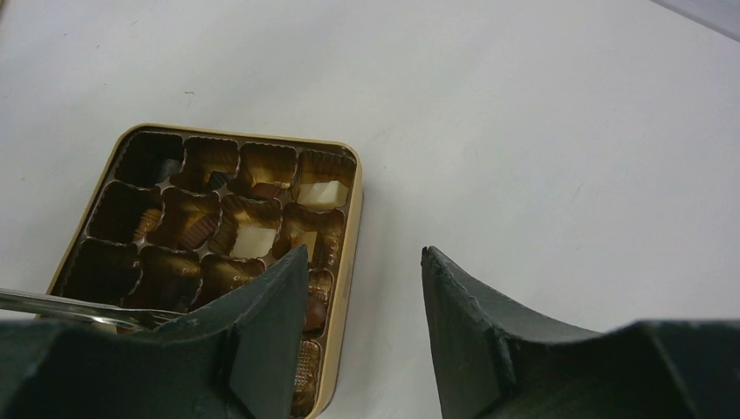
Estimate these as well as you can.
From the hand's current position, the chocolate near <314, 319> is to the left.
The fingertips would draw level with the small shiny dimpled tray near <211, 198> after a forward move of 90 millimeters.
Horizontally, the small shiny dimpled tray near <211, 198> is offset from the gripper to the left.
